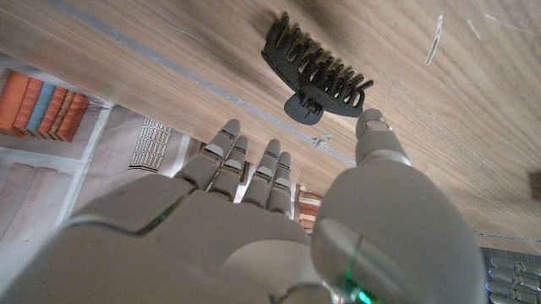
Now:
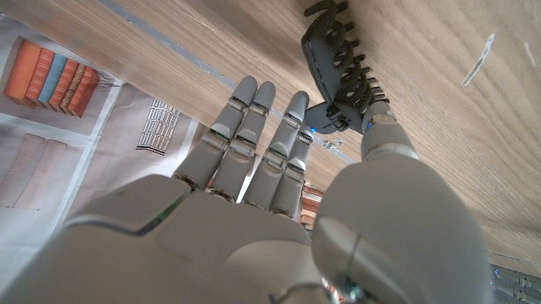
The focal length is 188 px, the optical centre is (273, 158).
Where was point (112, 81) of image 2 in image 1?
[102, 104]
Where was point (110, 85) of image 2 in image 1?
[100, 108]
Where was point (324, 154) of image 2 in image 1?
[314, 152]
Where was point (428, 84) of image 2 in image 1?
[397, 67]
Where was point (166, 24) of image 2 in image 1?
[155, 39]
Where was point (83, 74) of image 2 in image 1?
[72, 100]
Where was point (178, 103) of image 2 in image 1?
[169, 119]
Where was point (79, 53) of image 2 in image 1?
[67, 79]
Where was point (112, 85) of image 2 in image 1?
[102, 108]
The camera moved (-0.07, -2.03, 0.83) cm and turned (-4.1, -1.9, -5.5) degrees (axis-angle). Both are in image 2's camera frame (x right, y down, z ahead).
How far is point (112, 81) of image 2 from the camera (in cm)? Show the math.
Same point in image 1: (102, 104)
Lens distortion: small, but non-square pixels can throw off triangulation
Depth ~ 43.3 cm
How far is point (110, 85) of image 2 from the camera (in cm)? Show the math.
Same point in image 1: (100, 108)
Lens distortion: small, but non-square pixels can throw off triangulation
Depth ~ 43.2 cm
